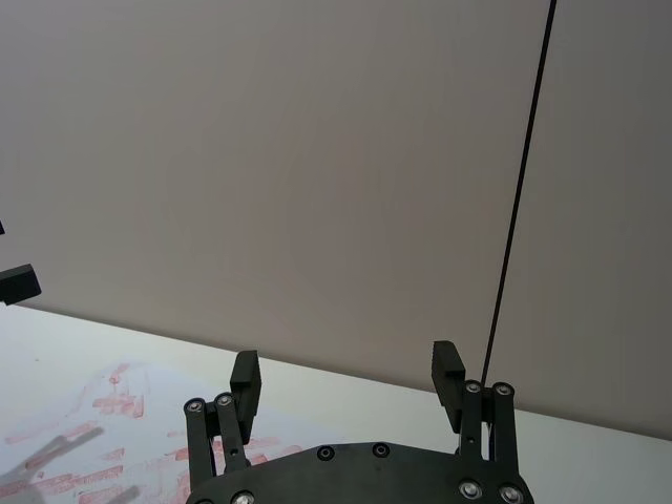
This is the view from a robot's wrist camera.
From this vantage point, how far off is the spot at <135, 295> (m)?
Approximately 0.540 m.

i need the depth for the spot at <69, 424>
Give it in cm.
It's about 40.4 cm away.

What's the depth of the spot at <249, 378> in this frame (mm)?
Roughly 150 mm.

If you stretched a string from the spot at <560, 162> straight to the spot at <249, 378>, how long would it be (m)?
Somewhere around 0.302 m.

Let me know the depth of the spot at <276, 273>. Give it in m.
Close to 0.461 m.

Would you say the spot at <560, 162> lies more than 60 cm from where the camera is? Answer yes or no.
No.

